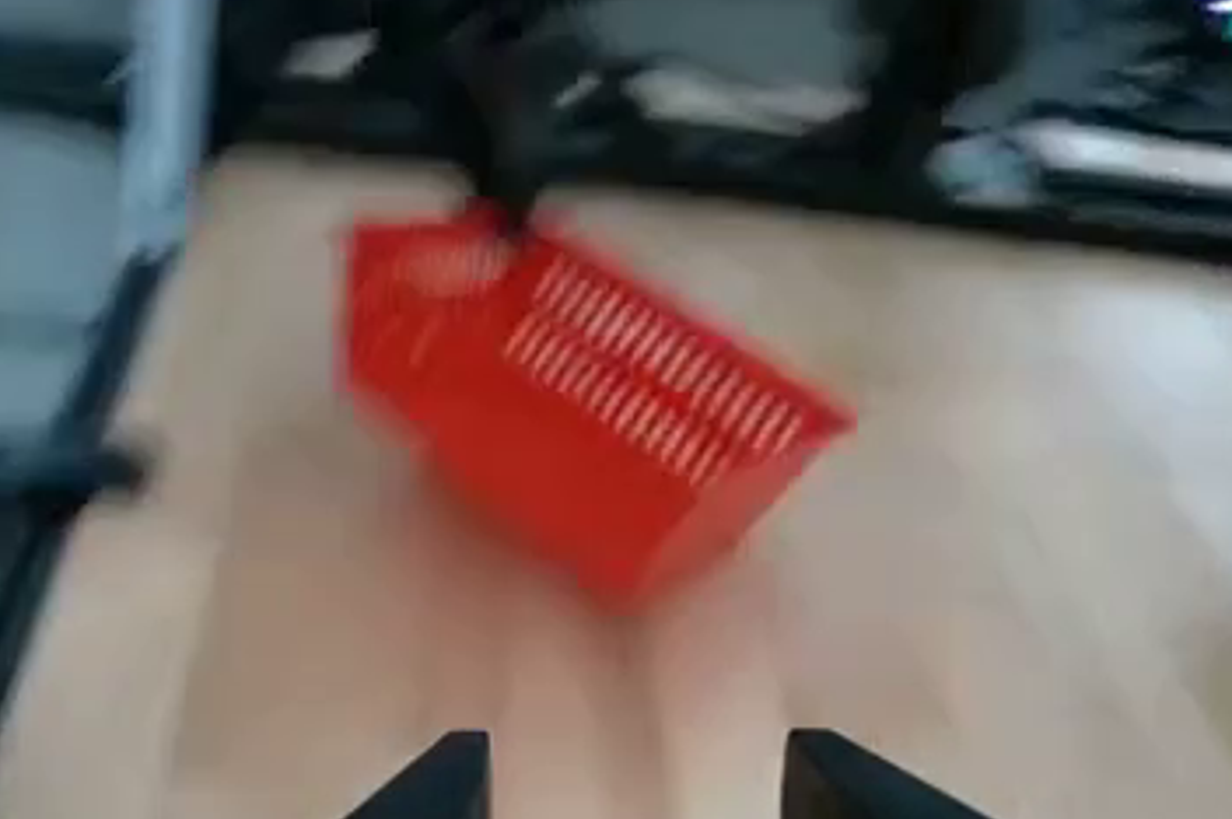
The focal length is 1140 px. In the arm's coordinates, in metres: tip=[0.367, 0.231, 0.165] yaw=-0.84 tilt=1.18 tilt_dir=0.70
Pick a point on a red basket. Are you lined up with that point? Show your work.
Red basket: pixel (635, 484)
Where the gripper would land if lowered vertically: below the picture
Error right in the picture ≈ 0.029 m
Error up in the picture ≈ 0.201 m
Picture right, in the arm's axes = (cos(yaw), sin(yaw)) = (cos(-0.84), sin(-0.84)) = (0.667, -0.745)
Picture up, in the arm's axes = (-sin(yaw), cos(yaw)) = (0.745, 0.667)
Move = error right × picture right + error up × picture up = 0.029 × (0.667, -0.745) + 0.201 × (0.745, 0.667) = (0.169, 0.112) m
New position = tip + move = (0.367, 0.231) + (0.169, 0.112) = (0.536, 0.343) m
Length of the move = √(0.169² + 0.112²) = 0.203 m
Lined up (within 0.02 m)? 0.203 ≥ 0.02, so no
